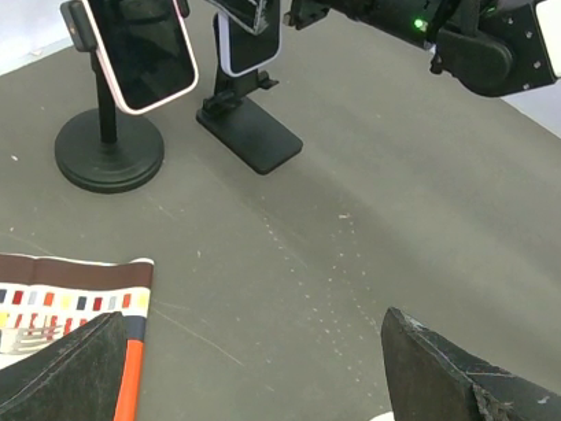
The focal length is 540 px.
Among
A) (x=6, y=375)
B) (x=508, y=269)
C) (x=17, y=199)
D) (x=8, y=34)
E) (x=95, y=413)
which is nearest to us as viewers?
(x=6, y=375)

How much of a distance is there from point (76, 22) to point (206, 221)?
0.738 ft

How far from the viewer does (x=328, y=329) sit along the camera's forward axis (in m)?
0.490

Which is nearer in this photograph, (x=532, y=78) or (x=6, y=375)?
(x=6, y=375)

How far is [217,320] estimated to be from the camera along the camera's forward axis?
475 millimetres

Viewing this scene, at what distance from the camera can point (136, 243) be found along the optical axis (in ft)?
1.667

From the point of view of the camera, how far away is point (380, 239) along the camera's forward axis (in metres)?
0.566

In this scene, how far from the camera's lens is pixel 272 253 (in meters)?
0.530

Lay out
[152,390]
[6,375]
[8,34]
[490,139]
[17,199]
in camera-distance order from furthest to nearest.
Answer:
[490,139], [8,34], [17,199], [152,390], [6,375]

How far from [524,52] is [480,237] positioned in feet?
0.859

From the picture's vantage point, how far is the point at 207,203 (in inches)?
21.77

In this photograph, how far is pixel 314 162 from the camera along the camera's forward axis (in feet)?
2.019

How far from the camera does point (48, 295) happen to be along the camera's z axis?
45.7 cm

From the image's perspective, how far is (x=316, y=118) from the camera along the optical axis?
0.661 metres

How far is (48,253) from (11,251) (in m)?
0.033

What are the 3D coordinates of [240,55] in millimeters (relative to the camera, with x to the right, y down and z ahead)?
(-39, -150, 534)

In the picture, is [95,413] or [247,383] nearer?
[95,413]

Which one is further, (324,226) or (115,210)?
(324,226)

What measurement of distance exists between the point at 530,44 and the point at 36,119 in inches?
18.89

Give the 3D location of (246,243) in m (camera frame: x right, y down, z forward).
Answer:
(-0.034, 0.033, 0.531)

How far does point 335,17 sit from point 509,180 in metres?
0.342

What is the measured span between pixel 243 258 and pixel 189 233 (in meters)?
0.059

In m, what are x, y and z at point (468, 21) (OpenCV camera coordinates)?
(0.129, -0.129, 0.387)
